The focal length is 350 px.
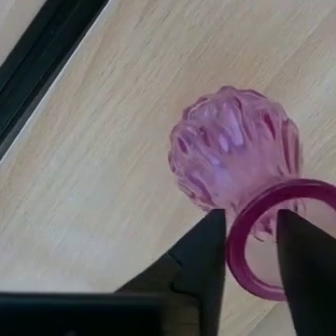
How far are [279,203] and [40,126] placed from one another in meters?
0.133

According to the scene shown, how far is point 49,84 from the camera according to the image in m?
0.182

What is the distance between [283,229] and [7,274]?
0.611 ft

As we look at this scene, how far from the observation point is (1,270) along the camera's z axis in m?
0.220

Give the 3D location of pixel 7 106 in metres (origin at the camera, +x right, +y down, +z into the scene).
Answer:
(-0.085, -0.034, 0.204)

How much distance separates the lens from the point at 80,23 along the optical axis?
18.7 centimetres

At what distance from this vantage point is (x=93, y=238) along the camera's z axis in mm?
214

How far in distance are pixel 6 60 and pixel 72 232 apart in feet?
0.330

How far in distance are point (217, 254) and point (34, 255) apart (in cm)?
17.0

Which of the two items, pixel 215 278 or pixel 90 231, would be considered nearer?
pixel 215 278

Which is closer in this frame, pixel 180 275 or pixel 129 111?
pixel 180 275

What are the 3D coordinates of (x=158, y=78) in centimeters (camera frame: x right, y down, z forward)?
(-0.4, -4.5, 18.1)

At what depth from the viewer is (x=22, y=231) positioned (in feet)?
0.691

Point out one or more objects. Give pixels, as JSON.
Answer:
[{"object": "pink vase", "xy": [236, 161]}]

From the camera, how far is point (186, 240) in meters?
0.082

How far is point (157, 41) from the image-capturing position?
174 mm

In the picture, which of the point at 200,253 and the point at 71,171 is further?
the point at 71,171

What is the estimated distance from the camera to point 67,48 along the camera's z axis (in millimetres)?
190
